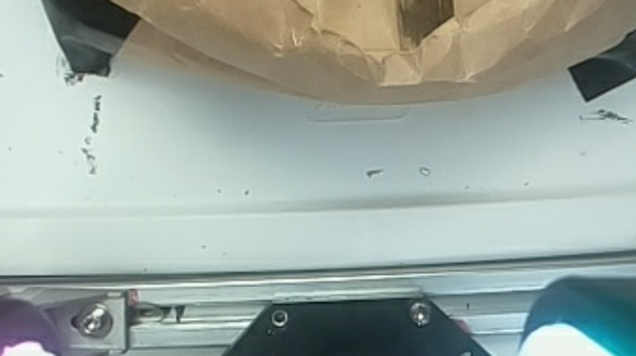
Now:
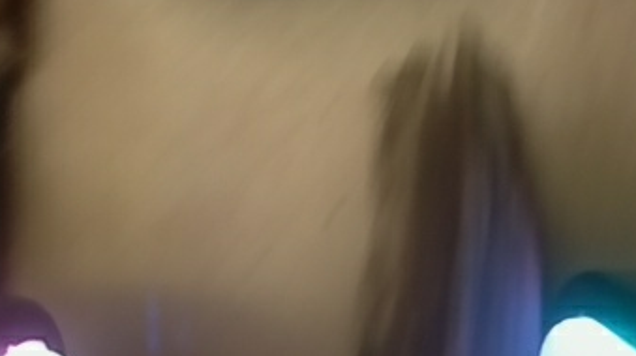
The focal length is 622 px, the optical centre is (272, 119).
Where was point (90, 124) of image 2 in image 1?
out of view
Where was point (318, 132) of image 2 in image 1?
out of view
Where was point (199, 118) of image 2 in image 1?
out of view
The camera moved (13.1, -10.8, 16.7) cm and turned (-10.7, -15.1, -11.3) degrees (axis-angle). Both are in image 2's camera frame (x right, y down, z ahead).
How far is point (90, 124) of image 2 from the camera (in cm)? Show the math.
Same point in image 1: out of view, so can't triangulate
Depth by eye ~ 8.9 cm
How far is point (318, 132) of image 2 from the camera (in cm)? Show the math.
Same point in image 1: out of view, so can't triangulate
Depth by eye ~ 8.1 cm
